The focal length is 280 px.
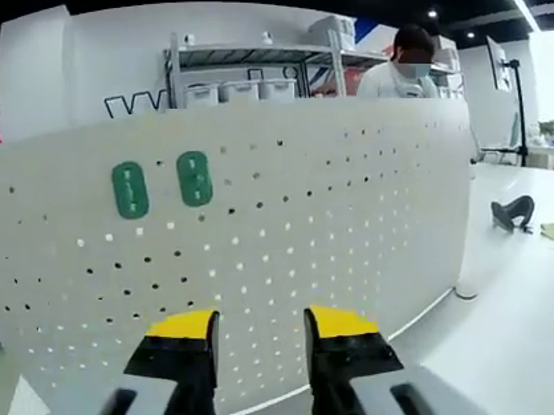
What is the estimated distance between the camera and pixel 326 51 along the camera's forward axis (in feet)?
7.639

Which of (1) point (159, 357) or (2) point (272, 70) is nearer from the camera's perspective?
(1) point (159, 357)

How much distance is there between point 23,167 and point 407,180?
16.03 inches

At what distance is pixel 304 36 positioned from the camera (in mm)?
2826

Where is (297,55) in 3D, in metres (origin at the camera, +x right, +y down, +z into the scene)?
(0.224, -1.490, 2.469)

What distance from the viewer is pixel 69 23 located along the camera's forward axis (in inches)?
63.89

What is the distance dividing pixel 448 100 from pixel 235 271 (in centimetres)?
40.0

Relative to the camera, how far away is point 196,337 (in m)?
0.087

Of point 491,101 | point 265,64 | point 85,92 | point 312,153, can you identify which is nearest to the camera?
point 312,153

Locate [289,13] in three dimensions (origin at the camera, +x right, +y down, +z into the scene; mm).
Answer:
(187, -2227, 2693)

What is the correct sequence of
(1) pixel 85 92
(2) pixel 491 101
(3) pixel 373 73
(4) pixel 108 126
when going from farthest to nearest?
(2) pixel 491 101
(1) pixel 85 92
(3) pixel 373 73
(4) pixel 108 126

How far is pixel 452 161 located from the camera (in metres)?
0.387

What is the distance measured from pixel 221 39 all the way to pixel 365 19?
2.217m

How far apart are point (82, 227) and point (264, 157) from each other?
0.162m

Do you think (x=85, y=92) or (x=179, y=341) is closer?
(x=179, y=341)

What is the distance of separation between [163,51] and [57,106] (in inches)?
44.42

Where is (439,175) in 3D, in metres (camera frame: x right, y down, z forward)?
(0.247, -0.042, 0.372)

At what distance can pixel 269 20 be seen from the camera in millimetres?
2604

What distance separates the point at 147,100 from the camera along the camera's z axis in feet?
7.329

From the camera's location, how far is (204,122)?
0.208m

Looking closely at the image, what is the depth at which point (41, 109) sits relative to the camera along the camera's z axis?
158.9 cm

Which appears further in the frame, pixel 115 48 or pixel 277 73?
pixel 277 73

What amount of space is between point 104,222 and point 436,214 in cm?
43.1
